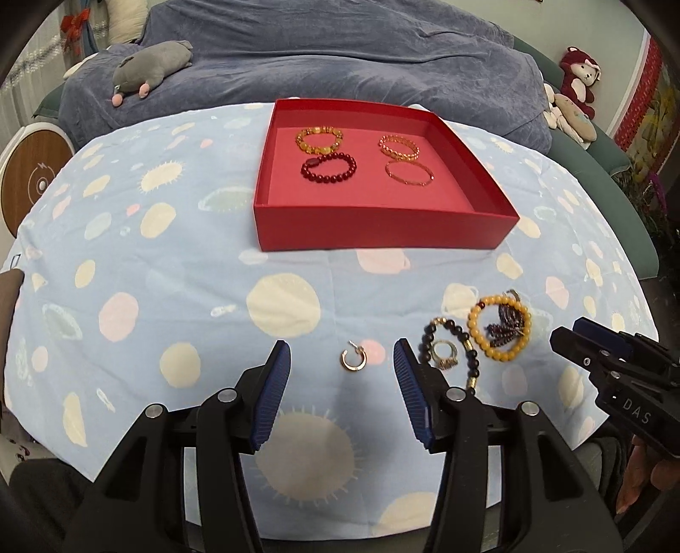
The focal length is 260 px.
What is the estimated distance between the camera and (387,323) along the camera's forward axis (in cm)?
18.9

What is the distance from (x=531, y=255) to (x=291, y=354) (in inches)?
11.34

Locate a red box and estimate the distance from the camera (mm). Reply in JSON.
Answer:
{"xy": [374, 229], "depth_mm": 203}

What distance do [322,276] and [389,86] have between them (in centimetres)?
85.8

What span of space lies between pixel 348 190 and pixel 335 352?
0.555ft

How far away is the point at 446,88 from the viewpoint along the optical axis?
776mm

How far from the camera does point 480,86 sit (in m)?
0.826

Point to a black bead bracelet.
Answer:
[454,353]

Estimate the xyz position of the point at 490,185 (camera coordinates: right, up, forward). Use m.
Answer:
(0.165, 0.101, 0.243)

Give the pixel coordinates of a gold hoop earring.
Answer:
[354,359]

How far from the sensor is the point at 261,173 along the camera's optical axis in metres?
0.196

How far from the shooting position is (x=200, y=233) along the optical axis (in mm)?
212

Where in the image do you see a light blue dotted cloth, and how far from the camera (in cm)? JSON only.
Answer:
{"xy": [170, 277], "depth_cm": 18.5}

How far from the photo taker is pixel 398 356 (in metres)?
0.115

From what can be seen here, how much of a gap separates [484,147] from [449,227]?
1.101ft

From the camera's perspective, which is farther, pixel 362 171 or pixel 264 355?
pixel 362 171

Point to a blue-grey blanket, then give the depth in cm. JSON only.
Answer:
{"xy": [340, 55], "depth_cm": 85.6}

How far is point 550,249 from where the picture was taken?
0.878 ft

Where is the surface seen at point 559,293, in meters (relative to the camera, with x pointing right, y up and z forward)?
(0.258, -0.020, 0.228)

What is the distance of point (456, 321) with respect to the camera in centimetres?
19.6

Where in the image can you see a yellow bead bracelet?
(500,327)

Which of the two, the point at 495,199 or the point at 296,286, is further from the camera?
the point at 495,199

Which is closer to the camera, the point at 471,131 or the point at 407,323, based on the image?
the point at 407,323
